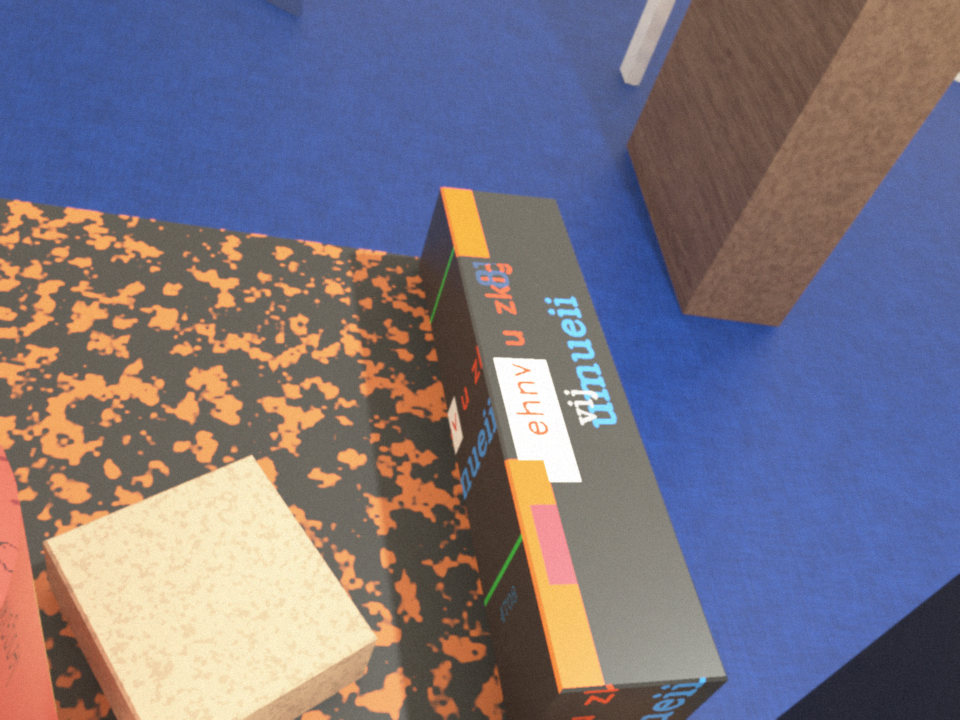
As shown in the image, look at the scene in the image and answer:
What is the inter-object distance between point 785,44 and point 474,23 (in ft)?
3.024

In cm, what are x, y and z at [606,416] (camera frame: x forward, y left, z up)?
(26.7, -3.7, -1.7)

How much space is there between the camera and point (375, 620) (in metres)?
0.247

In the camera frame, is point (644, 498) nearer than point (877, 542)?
Yes

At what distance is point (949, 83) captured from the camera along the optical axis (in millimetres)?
1247

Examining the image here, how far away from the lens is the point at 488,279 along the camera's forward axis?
0.967ft

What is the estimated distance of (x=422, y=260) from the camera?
0.343 m

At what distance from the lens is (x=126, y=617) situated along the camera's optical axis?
0.206 metres

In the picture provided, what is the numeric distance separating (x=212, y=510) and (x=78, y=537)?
0.031 m

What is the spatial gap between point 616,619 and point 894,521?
4.190ft

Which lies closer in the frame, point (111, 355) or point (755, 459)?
point (111, 355)

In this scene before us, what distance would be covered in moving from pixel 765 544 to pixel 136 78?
1.288 metres

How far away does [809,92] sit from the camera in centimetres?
124.7

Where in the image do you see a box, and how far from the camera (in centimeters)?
(208, 604), 21.3 centimeters

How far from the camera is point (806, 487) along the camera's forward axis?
4.416 feet

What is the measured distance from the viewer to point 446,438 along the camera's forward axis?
0.296 m

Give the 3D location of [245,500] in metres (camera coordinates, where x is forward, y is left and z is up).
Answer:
(0.234, 0.060, -0.036)

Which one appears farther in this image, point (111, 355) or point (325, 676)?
point (111, 355)
